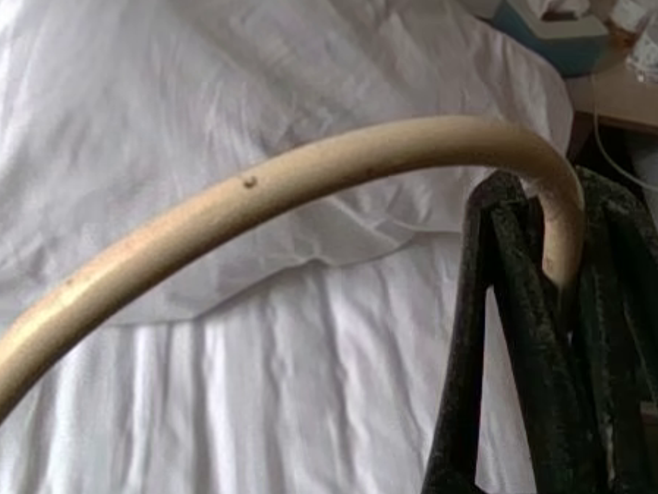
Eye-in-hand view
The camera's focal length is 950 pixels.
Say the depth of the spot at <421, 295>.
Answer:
39.3 inches
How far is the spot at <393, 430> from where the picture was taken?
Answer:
34.6 inches
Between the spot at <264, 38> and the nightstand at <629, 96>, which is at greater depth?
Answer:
the nightstand at <629, 96>
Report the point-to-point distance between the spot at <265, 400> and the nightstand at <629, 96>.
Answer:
37.4 inches
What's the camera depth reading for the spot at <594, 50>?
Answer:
58.7 inches
